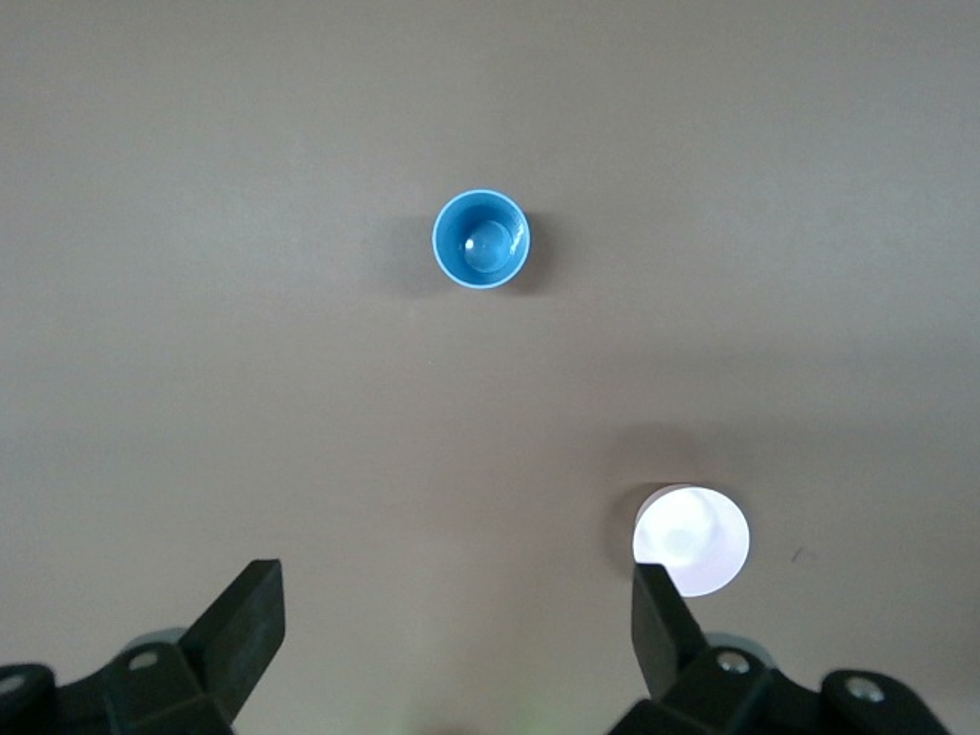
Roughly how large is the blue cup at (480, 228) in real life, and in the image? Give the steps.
True span: about 9.1 cm
Edge pixels: (480, 190), (480, 288)
Span in the image = 288 - 190 = 98 px
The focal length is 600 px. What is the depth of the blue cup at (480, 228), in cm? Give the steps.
Distance from the camera = focal length * true span / span in the image = 600 * 9.1 / 98 = 55.7 cm
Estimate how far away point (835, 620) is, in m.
0.660
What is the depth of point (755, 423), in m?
0.628
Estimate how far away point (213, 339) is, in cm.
63.0
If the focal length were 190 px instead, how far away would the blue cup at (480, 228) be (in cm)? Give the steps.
Distance from the camera = focal length * true span / span in the image = 190 * 9.1 / 98 = 17.6 cm
